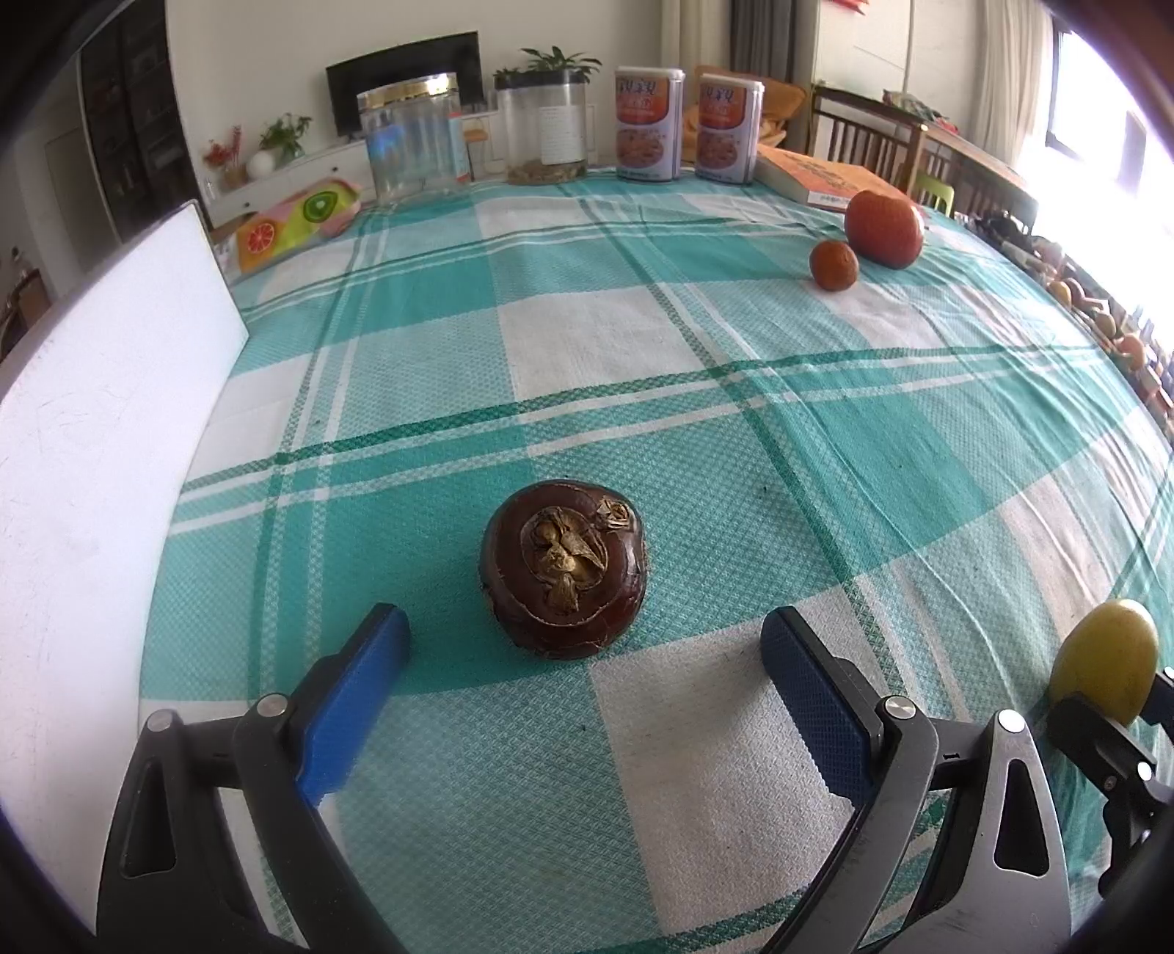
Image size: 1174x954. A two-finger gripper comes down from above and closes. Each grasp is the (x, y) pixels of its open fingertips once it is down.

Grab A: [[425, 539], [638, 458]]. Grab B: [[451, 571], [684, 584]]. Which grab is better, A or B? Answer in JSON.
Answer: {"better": "B", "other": "slips"}

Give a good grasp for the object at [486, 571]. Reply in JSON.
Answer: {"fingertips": [[448, 594], [687, 564]]}

